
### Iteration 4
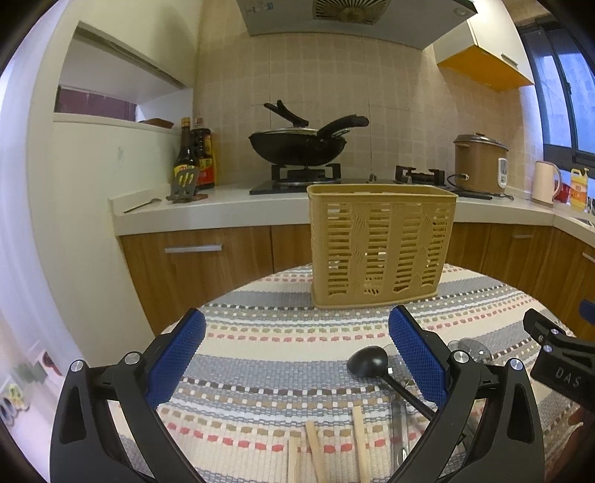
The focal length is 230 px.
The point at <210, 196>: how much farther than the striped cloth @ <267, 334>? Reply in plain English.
I'd say 12.1 inches.
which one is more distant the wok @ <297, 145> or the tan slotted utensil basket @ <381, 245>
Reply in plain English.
The wok.
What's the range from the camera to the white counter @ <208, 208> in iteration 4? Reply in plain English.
That's 17.0 inches.

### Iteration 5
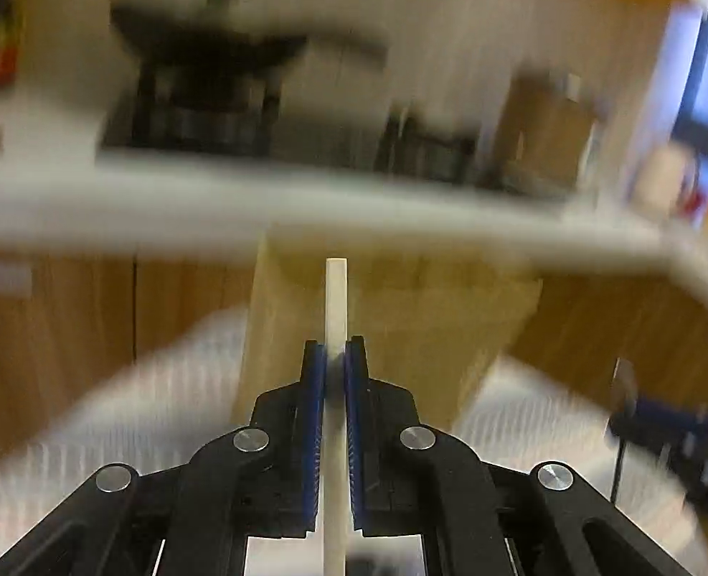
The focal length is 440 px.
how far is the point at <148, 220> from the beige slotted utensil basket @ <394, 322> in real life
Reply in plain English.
approx 9.4 inches
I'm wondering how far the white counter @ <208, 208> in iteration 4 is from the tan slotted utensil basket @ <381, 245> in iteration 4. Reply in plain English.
I'd say 13.3 inches.

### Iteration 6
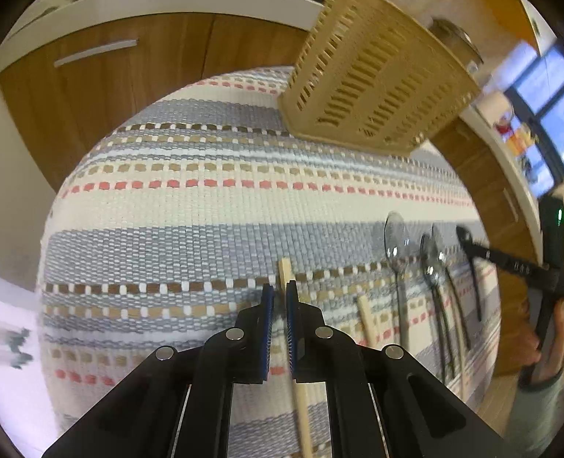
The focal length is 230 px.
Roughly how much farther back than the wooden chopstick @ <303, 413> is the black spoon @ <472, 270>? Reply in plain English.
My estimate is 4.9 inches.
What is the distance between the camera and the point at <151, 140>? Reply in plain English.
Somewhere near 5.7 inches.

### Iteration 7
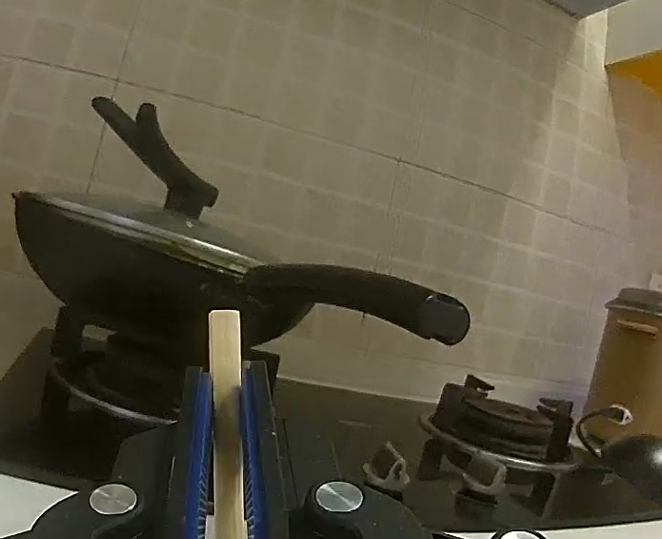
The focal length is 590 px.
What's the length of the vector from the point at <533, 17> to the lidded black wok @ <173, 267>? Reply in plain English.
~35.8 inches
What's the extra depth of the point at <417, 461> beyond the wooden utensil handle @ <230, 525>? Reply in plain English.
Approximately 17.0 inches.
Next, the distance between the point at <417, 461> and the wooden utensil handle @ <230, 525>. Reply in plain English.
Around 18.2 inches, point to point.
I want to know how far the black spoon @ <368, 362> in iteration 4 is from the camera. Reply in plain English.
Roughly 7.2 inches from the viewpoint.
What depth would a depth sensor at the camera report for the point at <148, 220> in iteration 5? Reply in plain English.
It's roughly 13.6 inches from the lens.

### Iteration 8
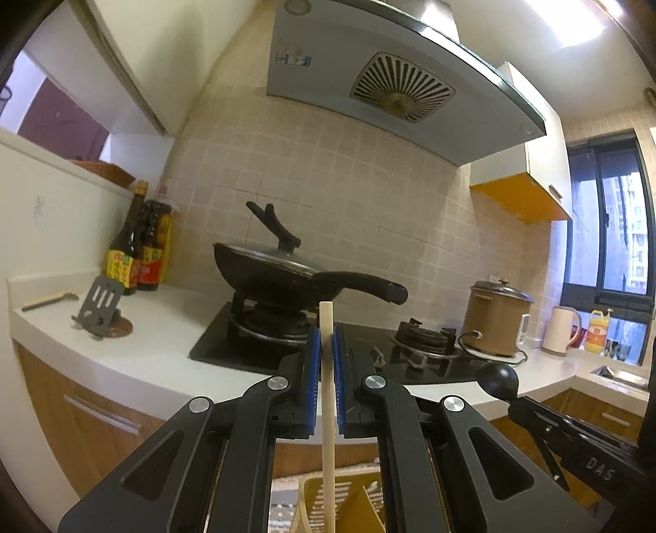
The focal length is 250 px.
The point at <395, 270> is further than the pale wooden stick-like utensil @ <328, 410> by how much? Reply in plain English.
Something like 32.5 inches.
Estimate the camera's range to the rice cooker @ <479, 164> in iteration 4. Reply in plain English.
I'd say 26.1 inches.

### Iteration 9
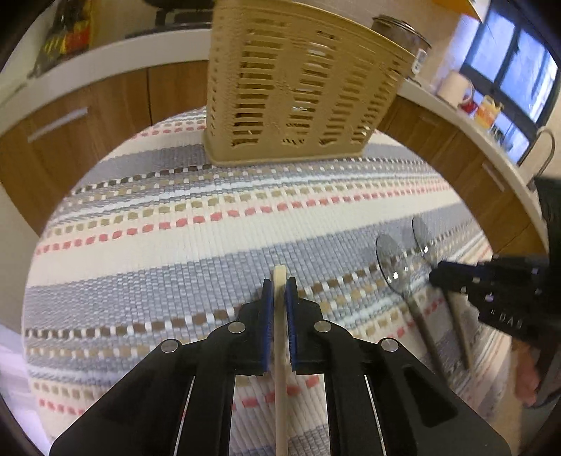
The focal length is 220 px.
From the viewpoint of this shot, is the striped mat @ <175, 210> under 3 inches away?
no
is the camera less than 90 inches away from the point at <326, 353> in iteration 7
yes
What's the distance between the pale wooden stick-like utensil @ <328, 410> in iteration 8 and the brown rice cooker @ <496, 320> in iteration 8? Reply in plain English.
Around 33.4 inches.
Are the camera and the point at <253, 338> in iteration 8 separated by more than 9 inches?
yes
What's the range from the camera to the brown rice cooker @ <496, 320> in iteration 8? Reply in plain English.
The camera is 28.3 inches from the brown rice cooker @ <496, 320> in iteration 8.
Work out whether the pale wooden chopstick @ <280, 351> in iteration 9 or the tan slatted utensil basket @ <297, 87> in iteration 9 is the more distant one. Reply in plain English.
That's the tan slatted utensil basket.
